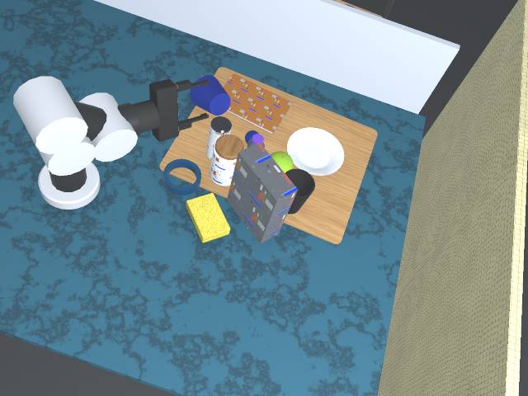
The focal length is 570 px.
Please tell me the depth of the box located at <261, 192> as seen from the camera. Answer in a sentence.
Measured from the camera, the box located at <261, 192> is 1.30 m away.
Distance, the box located at <261, 192> to the spot at <53, 88>? Answer in a sentence.
In the real scene, the box located at <261, 192> and the spot at <53, 88> are separated by 0.49 m, point to point.
Are the camera and the cup located at <210, 96> less than 0.6 m apart?
no
the depth at the jar located at <224, 158>? Answer in a sentence.
The range from the camera to the jar located at <224, 158> is 1.40 m.
how much behind the spot at <47, 326> is the spot at <275, 148>
Answer in a sentence.
The depth gap between the spot at <47, 326> and the farther spot at <275, 148> is 0.36 m.
Estimate, in the real 3D scene, the distance from the jar located at <224, 158> to the cup located at <210, 96>. Answer in a sentence.
Between the jar located at <224, 158> and the cup located at <210, 96>, the distance is 0.16 m.
